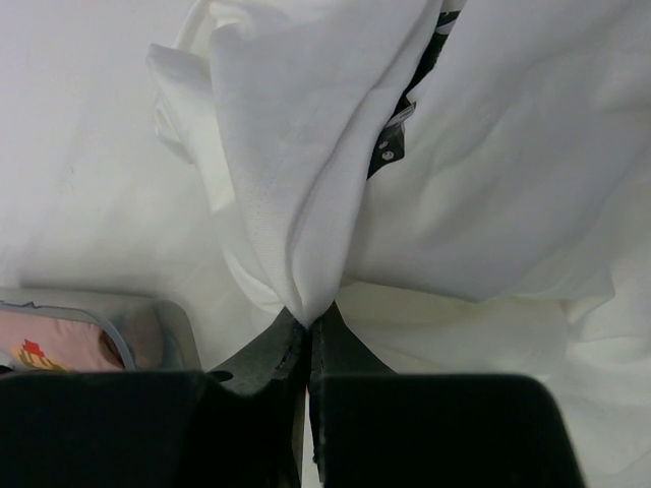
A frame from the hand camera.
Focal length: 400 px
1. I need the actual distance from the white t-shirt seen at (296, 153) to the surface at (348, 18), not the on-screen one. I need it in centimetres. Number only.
8.2
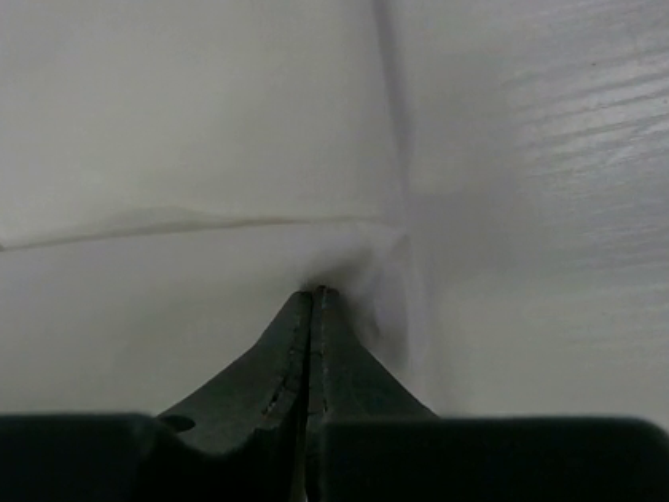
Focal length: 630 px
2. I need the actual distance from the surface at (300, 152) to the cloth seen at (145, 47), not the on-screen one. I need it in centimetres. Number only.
4.2
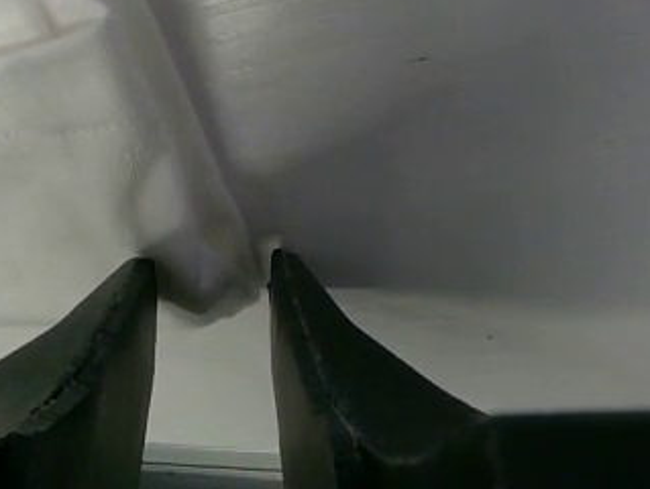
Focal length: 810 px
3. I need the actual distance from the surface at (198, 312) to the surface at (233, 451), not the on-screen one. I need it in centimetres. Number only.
5.6
